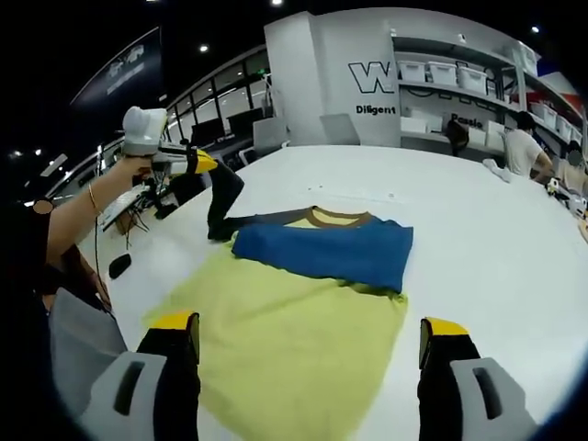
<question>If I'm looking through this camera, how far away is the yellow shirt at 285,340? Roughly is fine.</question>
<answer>21 centimeters</answer>
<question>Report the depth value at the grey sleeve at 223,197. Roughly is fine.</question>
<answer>38 centimeters</answer>
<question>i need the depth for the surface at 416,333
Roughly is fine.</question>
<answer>18 centimeters</answer>
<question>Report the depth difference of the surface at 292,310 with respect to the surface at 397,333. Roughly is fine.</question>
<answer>5 centimeters</answer>
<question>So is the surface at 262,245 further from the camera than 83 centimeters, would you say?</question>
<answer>no</answer>
